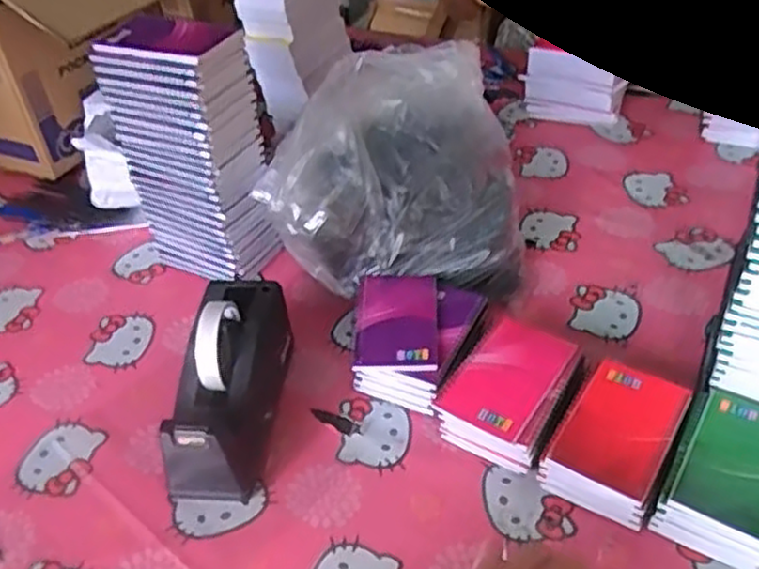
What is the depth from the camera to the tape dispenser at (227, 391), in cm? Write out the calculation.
Edges: (253, 280), (197, 499)
True size across the view ≈ 21.0 cm
Apparent size = √((253 - 197)² + (499 - 280)²) = 226 px
Focal length ≈ 740 px
Distance from the camera = focal length × true size / apparent size = 740 × 21.0 / 226 = 68.8 cm
